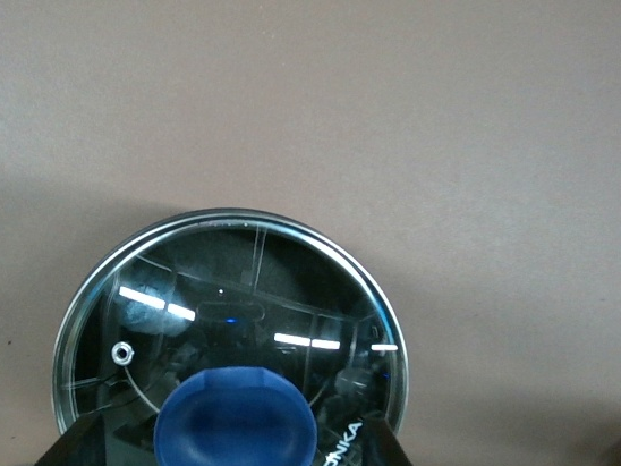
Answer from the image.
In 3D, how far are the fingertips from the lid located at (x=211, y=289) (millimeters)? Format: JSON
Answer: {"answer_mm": 90}
